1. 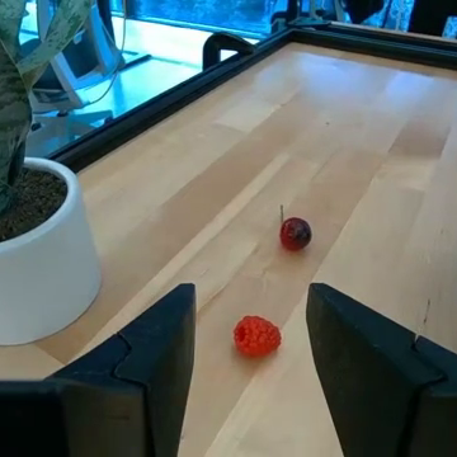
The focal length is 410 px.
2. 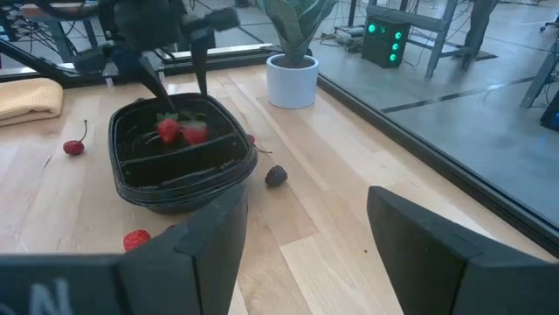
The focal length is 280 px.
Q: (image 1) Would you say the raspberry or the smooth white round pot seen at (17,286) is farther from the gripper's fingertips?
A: the smooth white round pot
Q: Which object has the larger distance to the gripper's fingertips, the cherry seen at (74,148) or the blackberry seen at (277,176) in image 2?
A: the cherry
